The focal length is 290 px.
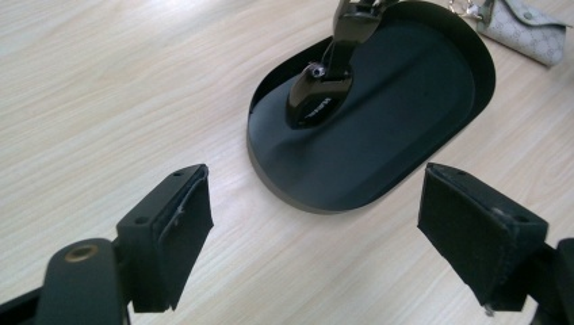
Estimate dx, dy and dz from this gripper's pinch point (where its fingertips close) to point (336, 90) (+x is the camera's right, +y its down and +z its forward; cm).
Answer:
(2.2, -5.4, 7.5)

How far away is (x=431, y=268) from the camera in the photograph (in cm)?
27.2

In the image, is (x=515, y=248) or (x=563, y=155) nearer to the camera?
(x=515, y=248)

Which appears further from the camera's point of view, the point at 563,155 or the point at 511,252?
the point at 563,155

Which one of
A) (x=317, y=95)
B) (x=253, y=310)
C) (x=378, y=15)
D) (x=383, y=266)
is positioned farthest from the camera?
(x=383, y=266)

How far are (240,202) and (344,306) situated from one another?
0.126 meters

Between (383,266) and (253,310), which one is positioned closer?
(253,310)

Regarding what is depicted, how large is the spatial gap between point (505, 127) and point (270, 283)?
0.315 m

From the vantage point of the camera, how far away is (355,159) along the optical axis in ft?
0.953

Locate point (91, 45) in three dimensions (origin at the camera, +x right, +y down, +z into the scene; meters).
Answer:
(-0.189, -0.113, 0.281)

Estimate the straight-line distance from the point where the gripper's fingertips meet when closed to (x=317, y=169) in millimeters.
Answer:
168

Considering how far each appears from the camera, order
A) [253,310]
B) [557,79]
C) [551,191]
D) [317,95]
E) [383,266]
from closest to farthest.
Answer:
[317,95], [253,310], [383,266], [551,191], [557,79]

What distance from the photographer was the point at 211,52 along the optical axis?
30.0 cm

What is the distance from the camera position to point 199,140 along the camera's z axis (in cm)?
27.0

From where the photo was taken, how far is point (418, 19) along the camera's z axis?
13.81 inches

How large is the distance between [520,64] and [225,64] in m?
0.368

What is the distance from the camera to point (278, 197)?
0.260 meters

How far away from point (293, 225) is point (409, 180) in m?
0.128

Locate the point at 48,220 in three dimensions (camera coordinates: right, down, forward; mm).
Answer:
(-189, 45, 230)

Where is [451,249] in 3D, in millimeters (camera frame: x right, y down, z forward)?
(47, 25, 84)

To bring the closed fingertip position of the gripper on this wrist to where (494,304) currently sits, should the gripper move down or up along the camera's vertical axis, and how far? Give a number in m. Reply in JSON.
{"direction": "down", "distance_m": 0.026}

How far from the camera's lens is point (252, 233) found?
25.4 centimetres

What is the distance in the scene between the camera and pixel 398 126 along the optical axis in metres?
0.310

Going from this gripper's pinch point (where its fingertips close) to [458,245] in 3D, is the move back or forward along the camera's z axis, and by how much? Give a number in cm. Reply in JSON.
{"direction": "back", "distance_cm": 3.3}

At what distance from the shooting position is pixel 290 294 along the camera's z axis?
245 millimetres

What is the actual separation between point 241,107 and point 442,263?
24.2 centimetres

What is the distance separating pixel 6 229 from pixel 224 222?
16.4 cm
